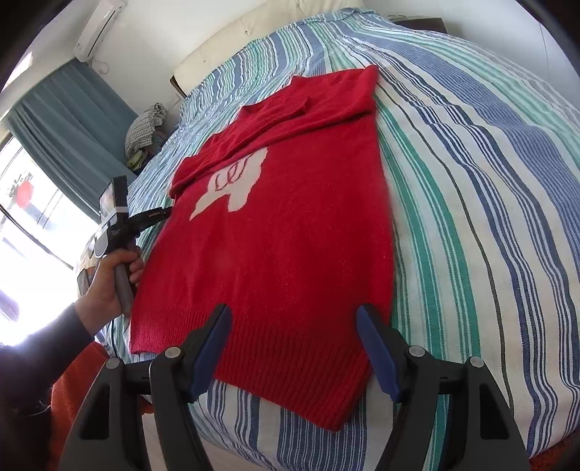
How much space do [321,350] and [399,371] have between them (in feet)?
0.17

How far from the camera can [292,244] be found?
0.492 feet

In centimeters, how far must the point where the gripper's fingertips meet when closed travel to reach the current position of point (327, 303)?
2.2

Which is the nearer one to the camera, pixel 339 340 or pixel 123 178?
pixel 339 340

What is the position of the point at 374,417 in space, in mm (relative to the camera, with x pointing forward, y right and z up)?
(85, 41, -85)

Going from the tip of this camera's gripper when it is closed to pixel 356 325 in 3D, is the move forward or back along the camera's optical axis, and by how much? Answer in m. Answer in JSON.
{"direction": "back", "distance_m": 0.024}

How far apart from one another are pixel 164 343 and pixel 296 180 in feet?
0.65

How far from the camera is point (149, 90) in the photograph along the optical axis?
1545 mm

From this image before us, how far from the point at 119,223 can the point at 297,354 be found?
0.30 meters

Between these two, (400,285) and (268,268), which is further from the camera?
(268,268)

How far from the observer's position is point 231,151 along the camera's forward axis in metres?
0.31

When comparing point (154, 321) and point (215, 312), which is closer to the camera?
point (215, 312)

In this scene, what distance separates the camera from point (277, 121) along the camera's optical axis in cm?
27.9

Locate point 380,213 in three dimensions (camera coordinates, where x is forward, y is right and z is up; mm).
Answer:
(132, 55, 23)

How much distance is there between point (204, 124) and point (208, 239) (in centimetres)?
81.4

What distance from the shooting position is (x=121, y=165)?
5.199ft

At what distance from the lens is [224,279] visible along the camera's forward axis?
170 mm

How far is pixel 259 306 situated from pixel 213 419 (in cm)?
10.0

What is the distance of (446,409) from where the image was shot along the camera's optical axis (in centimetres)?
6.6

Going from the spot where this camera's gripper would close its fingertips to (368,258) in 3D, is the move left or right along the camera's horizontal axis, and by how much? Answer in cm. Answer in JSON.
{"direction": "right", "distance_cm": 4.2}

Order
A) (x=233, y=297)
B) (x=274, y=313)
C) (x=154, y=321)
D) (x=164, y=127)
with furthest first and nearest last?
1. (x=164, y=127)
2. (x=154, y=321)
3. (x=233, y=297)
4. (x=274, y=313)

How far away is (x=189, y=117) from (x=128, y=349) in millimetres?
1675

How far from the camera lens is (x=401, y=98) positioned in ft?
0.64

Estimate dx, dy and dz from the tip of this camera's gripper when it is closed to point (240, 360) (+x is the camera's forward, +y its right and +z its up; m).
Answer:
(0.002, -0.035, -0.035)

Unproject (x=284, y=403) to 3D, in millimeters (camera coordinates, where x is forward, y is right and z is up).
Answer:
(106, -5, -87)

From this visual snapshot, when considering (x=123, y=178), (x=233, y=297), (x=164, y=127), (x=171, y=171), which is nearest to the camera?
(x=233, y=297)

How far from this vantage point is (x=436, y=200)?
0.395ft
